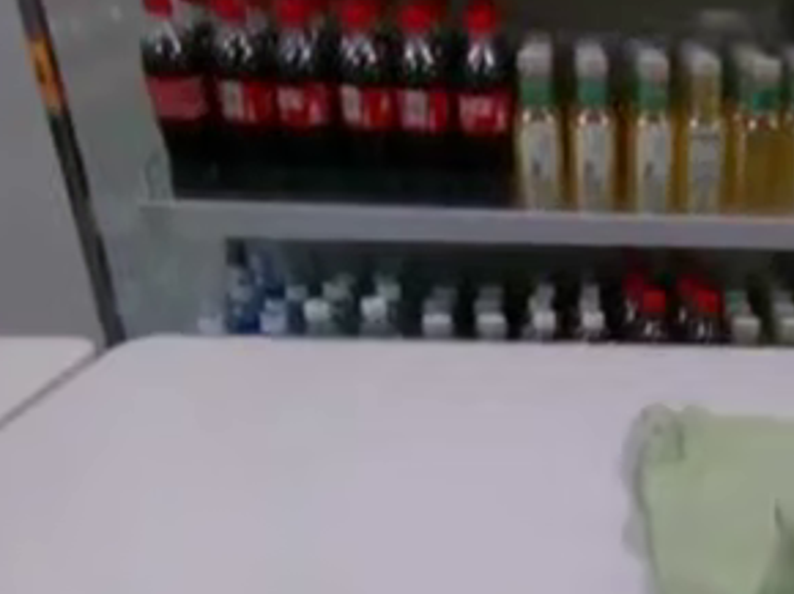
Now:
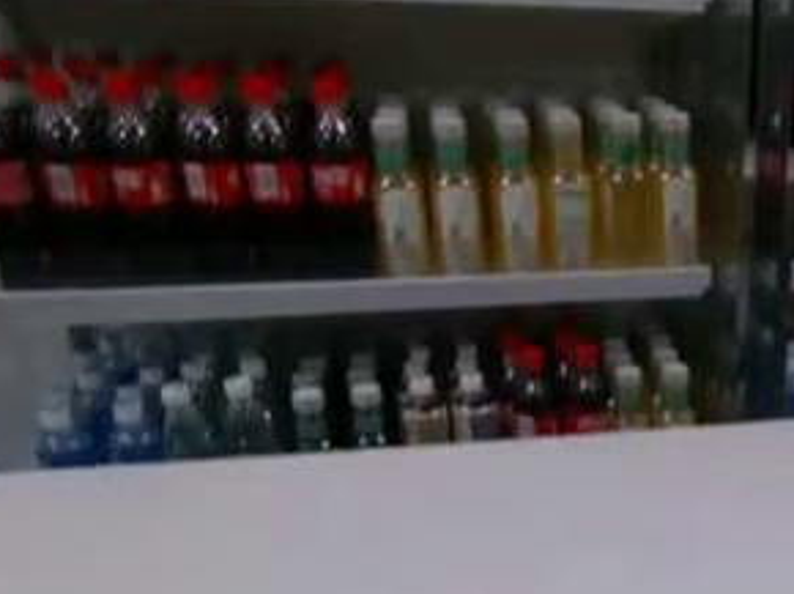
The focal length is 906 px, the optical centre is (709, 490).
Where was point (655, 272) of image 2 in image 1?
[783, 222]
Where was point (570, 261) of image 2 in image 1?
[699, 206]
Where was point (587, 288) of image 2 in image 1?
[713, 234]
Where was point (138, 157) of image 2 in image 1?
[301, 78]
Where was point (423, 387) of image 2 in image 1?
[545, 321]
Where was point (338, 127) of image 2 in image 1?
[486, 58]
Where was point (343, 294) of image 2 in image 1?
[478, 223]
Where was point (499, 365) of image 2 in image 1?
[621, 306]
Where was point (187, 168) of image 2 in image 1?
[343, 91]
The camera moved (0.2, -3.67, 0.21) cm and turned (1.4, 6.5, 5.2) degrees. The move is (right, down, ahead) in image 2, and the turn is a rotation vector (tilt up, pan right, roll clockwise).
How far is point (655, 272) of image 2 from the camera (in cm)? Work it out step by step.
Same point in image 1: (783, 222)
Lens distortion: small
Without the rotation = (783, 222) rotated by (-1.4, -6.5, -5.2) degrees = (657, 245)
Shift in y = 245 - 272 = -27 px
Pixels from centre = 245 - 490 = -245 px
Depth = (focal length * move down - pixels from centre * move ahead) / shift = (906 * (-3.67) - (-245) * 0.21) / (-27) = (-3325.02 - (-51.45)) / (-27) = -3273.57 / (-27) = 121.2 cm
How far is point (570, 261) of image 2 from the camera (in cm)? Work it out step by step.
Same point in image 1: (699, 206)
Lens distortion: small
Without the rotation = (699, 206) rotated by (-1.4, -6.5, -5.2) degrees = (571, 234)
Shift in y = 234 - 261 = -27 px
Pixels from centre = 234 - 490 = -256 px
Depth = (focal length * move down - pixels from centre * move ahead) / shift = (906 * (-3.67) - (-256) * 0.21) / (-27) = (-3325.02 - (-53.76)) / (-27) = -3271.26 / (-27) = 121.2 cm
